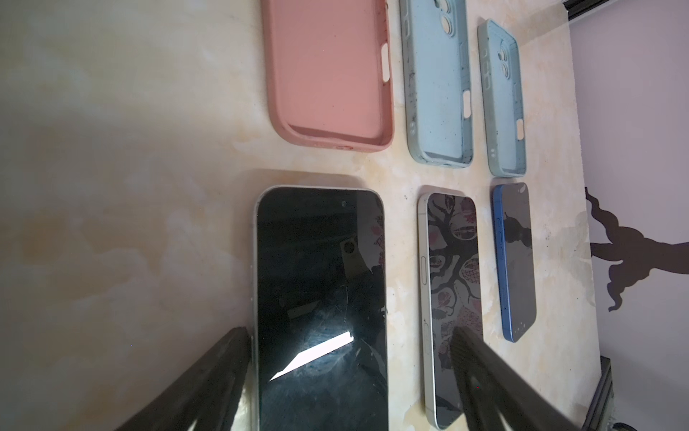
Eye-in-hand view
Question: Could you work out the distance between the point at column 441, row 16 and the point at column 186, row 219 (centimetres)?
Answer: Somewhere around 23.3 cm.

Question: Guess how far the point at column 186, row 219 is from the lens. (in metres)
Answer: Maybe 0.089 m.

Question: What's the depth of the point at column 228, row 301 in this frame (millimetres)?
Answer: Around 96 mm.

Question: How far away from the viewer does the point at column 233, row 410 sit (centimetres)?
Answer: 8.7 cm.

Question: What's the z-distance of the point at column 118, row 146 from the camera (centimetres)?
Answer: Maybe 7.9 cm.

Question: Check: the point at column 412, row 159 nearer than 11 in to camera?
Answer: yes

